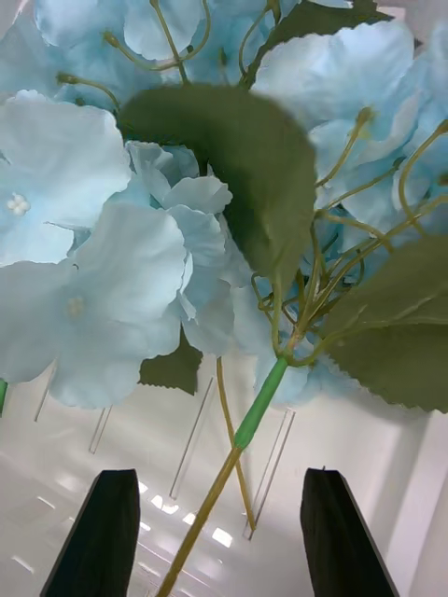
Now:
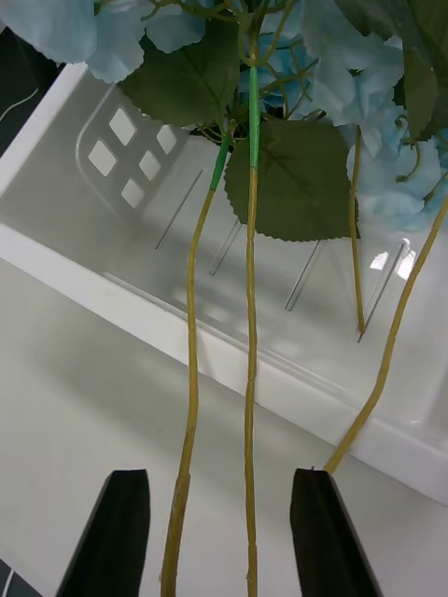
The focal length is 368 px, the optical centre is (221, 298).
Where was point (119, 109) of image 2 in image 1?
out of view
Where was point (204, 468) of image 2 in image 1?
out of view
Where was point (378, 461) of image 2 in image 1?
out of view
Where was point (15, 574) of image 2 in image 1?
out of view
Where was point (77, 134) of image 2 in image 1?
out of view
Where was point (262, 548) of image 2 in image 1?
out of view
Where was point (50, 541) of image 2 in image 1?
out of view
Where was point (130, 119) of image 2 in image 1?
out of view
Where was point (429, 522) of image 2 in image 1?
out of view
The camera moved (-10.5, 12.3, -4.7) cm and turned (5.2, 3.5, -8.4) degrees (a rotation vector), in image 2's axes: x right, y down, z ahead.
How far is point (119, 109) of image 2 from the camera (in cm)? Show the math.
In image 1: out of view, so can't triangulate
Estimated depth ≈ 23.5 cm
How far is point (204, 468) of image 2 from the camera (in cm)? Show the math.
In image 1: out of view, so can't triangulate
Estimated depth ≈ 24.1 cm
